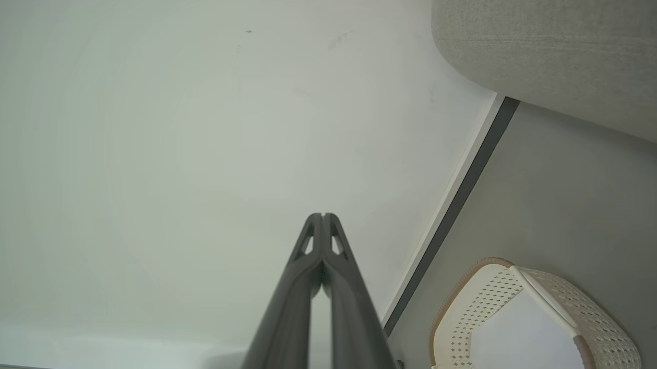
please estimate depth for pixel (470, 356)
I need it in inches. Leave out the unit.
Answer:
19.9
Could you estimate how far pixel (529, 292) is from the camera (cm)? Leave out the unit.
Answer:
32.0
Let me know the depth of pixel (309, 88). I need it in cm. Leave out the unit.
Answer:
53.1
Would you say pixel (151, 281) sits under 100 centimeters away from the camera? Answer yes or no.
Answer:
Yes
